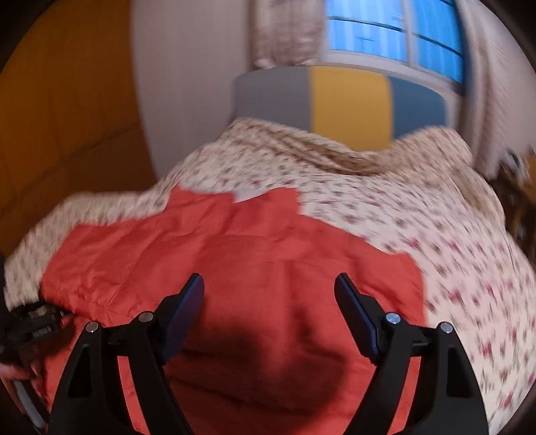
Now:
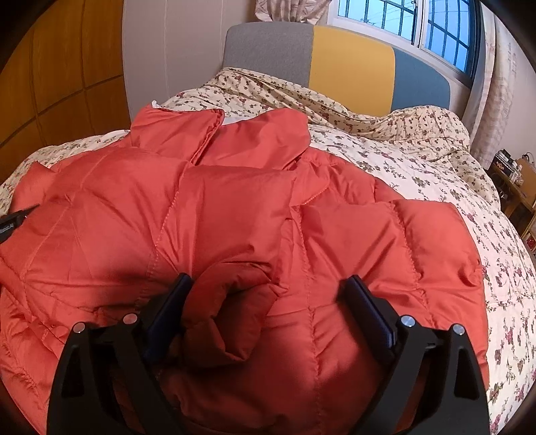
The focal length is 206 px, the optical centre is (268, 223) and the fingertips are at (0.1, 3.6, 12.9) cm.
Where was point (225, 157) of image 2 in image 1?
[239, 227]
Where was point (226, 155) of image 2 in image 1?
[239, 226]
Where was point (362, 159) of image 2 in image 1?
[349, 212]
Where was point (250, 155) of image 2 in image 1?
[255, 226]
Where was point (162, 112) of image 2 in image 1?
[191, 195]
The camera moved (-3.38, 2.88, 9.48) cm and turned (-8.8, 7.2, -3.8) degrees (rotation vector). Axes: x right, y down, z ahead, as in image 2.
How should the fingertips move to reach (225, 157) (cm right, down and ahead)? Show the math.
In image 1: (239, 227)
Lens distortion: too large to triangulate
Depth by eye: about 16.0 cm
Right of the camera: about -3.5 cm
Down from the camera: about -5.5 cm
From the fingertips = (right, down, depth) - fingertips = (-3.5, -5.5, 16.0) - (0.1, 3.6, 12.9) = (-3.6, -9.1, 3.1) cm
Between the fingers? no
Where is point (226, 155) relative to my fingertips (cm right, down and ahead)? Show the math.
In image 1: (239, 226)
Lens distortion: too large to triangulate
Depth by eye: about 16.1 cm
Right of the camera: about -3.4 cm
Down from the camera: about -5.6 cm
From the fingertips = (right, down, depth) - fingertips = (-3.4, -5.6, 16.1) - (0.1, 3.6, 12.9) = (-3.5, -9.2, 3.2) cm
Between the fingers? no
